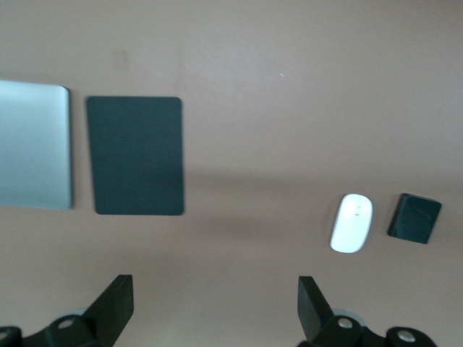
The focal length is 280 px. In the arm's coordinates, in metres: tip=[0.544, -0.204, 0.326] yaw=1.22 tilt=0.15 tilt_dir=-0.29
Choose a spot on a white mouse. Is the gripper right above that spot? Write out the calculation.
White mouse: pixel (352, 223)
Spot straight below the gripper: (225, 167)
Offset right in the image ~ 0.225 m
Offset up in the image ~ -0.105 m
Image right, in the arm's axes = (cos(yaw), sin(yaw)) = (cos(1.22), sin(1.22)) = (0.344, 0.939)
Image up, in the arm's axes = (-sin(yaw), cos(yaw)) = (-0.939, 0.344)
Move = offset right * image right + offset up * image up = 0.225 * (0.344, 0.939) + (-0.105) * (-0.939, 0.344) = (0.176, 0.175) m
Target = tip + move = (0.544, -0.204) + (0.176, 0.175) = (0.720, -0.029) m
Length of the move = sqrt(0.176**2 + 0.175**2) = 0.248 m
Lined up (within 0.02 m)? 0.248 >= 0.02, so no
